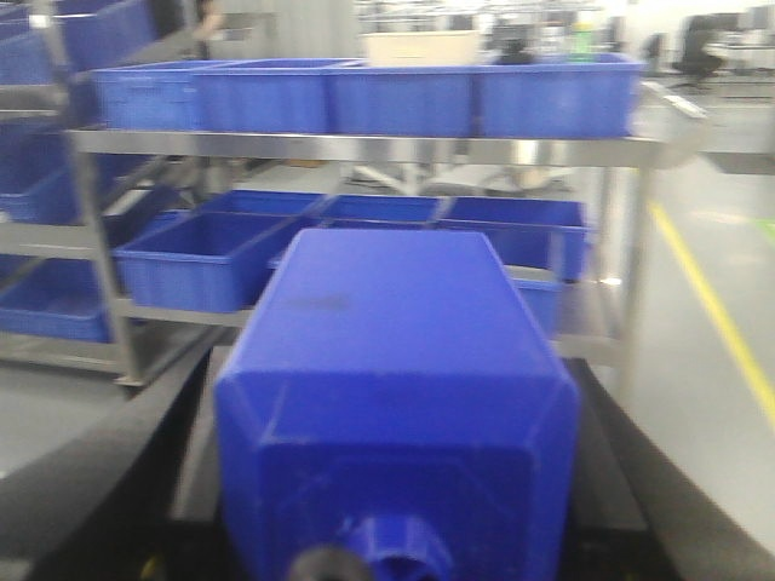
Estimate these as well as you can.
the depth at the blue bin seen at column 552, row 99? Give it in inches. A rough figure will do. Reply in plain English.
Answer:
The camera is separated from the blue bin seen at column 552, row 99 by 50 inches.
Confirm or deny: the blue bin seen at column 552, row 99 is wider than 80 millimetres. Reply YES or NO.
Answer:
YES
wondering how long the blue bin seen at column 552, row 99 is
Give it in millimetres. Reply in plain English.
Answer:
Physically, the blue bin seen at column 552, row 99 is about 330 millimetres in length.
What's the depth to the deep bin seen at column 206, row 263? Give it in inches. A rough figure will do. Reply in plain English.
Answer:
The estimated depth of the deep bin seen at column 206, row 263 from the camera is 67 inches.
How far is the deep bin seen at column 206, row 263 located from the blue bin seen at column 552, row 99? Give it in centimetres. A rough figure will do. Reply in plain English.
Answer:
The estimated distance from the blue bin seen at column 552, row 99 to the deep bin seen at column 206, row 263 is 102 centimetres.
